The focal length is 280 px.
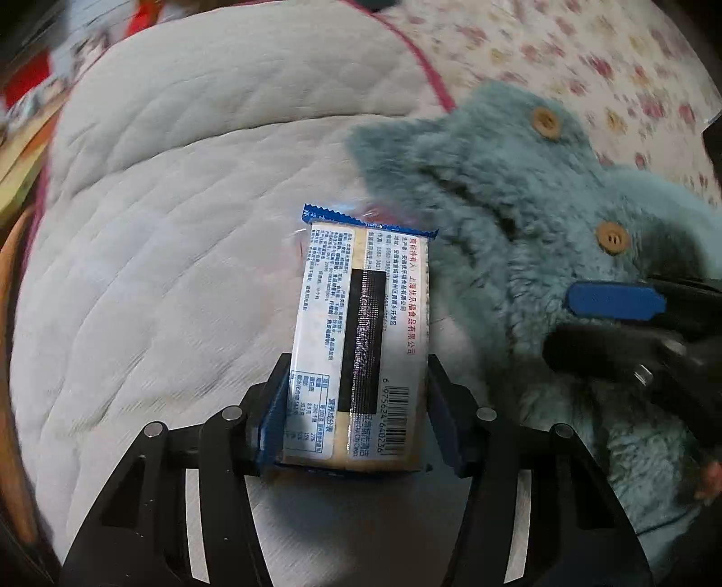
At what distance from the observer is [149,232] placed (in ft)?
0.482

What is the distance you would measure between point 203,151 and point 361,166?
0.147 m

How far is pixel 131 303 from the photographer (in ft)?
0.397

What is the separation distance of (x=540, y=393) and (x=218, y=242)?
0.690 ft

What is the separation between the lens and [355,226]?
4.98 inches

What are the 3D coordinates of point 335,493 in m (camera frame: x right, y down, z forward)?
(-0.010, 0.085, 0.096)

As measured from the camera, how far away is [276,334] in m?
0.131

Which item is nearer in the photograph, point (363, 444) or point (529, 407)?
point (363, 444)

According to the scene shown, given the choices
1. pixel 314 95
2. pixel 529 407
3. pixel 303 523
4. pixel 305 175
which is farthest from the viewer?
pixel 314 95

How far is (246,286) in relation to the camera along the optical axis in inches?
5.59

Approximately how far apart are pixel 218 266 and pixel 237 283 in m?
0.018

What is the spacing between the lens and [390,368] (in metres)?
0.107

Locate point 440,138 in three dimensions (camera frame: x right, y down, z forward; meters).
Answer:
(0.057, -0.108, 0.165)

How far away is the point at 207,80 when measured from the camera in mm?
187

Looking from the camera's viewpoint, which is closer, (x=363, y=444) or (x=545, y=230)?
(x=363, y=444)

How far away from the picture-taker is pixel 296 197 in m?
0.189

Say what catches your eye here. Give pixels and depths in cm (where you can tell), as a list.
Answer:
- floral sheet (587, 45)
- pale quilted cover (181, 226): 15.5 cm
- fleece (519, 203): 13.8 cm

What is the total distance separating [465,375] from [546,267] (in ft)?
0.258
